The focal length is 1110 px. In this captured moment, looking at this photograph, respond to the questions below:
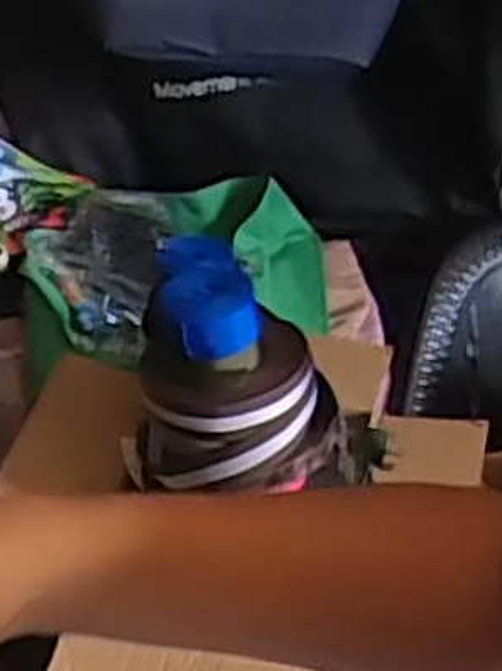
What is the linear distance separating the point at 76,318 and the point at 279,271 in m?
0.25

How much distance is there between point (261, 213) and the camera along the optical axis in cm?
139.2

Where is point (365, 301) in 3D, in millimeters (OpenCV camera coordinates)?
(141, -39, 1377)

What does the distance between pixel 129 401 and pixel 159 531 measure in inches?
32.31

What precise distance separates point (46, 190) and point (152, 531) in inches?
43.24

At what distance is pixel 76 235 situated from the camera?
4.358 ft

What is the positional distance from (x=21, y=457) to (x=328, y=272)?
50.6cm

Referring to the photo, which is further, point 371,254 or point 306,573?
point 371,254

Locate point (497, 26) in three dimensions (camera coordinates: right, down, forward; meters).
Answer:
(0.278, -0.342, 1.304)

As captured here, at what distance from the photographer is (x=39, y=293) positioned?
1320 millimetres

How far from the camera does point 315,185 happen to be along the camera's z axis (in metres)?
1.42

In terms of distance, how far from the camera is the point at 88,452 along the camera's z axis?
110.4cm

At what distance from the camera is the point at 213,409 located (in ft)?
2.83

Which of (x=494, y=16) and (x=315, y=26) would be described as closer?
(x=315, y=26)

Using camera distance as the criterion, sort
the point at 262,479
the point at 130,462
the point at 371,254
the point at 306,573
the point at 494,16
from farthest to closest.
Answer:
the point at 371,254, the point at 494,16, the point at 130,462, the point at 262,479, the point at 306,573

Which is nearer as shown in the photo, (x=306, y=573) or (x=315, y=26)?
(x=306, y=573)

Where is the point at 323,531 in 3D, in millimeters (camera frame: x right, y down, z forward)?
(24, 63, 354)

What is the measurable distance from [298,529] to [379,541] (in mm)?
34

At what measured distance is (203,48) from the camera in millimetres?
1131

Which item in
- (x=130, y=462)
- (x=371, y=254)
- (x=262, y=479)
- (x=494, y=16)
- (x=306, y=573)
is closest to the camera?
(x=306, y=573)

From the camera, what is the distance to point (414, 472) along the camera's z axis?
107.6 centimetres

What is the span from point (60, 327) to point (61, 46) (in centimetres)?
31.0

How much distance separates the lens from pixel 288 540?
1.134 feet
